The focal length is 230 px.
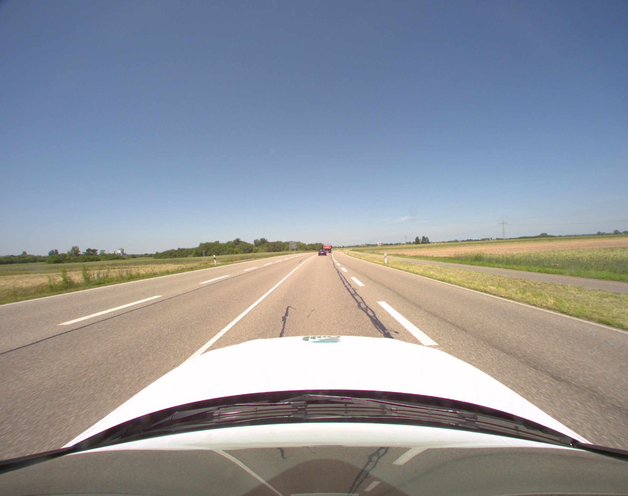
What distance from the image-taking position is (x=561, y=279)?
10.3 meters

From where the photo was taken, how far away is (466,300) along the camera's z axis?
6.76 meters

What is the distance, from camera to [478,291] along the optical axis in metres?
8.09

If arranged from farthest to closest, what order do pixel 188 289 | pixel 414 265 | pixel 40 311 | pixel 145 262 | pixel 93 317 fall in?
pixel 145 262 > pixel 414 265 > pixel 188 289 > pixel 40 311 > pixel 93 317

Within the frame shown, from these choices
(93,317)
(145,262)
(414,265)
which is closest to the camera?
(93,317)

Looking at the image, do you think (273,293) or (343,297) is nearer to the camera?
(343,297)

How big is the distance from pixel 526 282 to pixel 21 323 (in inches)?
611

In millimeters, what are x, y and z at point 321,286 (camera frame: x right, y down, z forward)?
(143, 1594, 9400)

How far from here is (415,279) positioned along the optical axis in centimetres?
1115

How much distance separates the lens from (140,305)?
671cm

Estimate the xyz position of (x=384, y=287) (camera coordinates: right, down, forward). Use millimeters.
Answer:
(2560, 1562, 9120)

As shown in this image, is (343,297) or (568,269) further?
(568,269)

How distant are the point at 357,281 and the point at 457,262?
14482 mm

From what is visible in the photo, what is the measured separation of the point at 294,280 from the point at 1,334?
28.2ft

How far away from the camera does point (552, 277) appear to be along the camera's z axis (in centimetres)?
1108

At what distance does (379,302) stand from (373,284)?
138 inches

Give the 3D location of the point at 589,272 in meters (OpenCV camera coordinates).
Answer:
(12.35, 1.14, 10.71)

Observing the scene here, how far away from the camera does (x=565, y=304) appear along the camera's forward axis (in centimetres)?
593

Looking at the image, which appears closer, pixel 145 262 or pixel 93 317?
pixel 93 317

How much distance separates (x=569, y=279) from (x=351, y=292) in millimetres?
10251

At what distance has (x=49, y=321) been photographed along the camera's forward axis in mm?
5219

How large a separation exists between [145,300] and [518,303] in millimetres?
10836

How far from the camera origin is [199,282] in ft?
35.9
